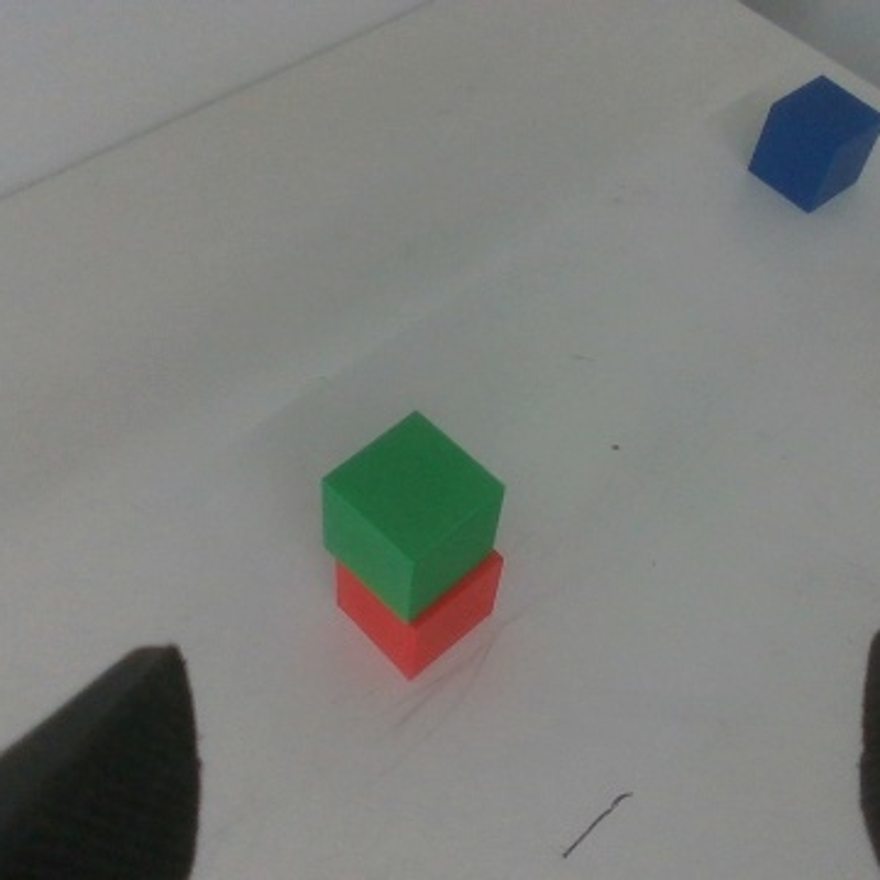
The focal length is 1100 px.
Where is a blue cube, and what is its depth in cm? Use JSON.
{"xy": [825, 123], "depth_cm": 68.5}
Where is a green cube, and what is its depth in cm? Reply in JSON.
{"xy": [411, 497], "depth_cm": 40.9}
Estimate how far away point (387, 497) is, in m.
0.41
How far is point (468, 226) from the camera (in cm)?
68.3
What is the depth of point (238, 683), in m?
0.49
